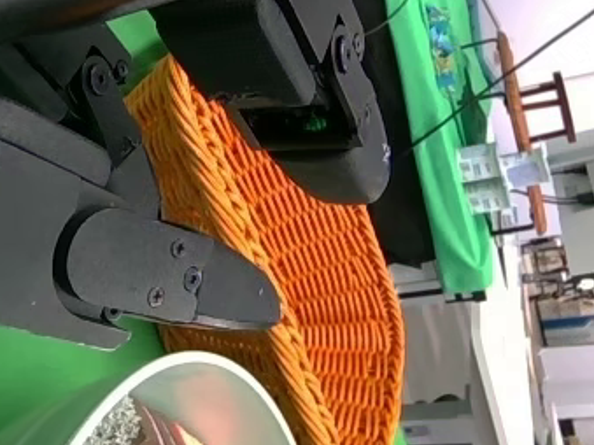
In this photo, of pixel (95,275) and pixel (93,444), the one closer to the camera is pixel (95,275).
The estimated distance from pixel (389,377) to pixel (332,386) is 1.6 in.
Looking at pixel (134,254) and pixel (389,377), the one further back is pixel (389,377).
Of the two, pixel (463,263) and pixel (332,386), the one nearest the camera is pixel (332,386).
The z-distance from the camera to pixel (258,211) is 18.8 in.
